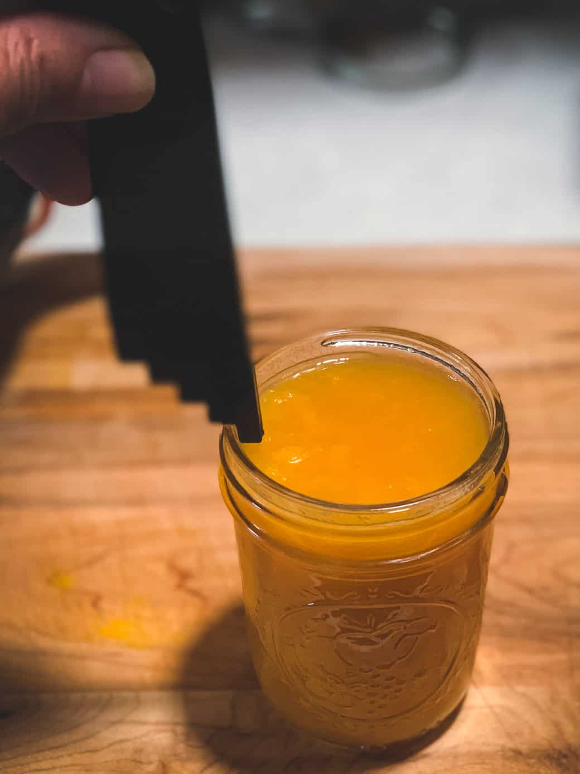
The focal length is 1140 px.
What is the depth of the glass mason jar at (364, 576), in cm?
27.9
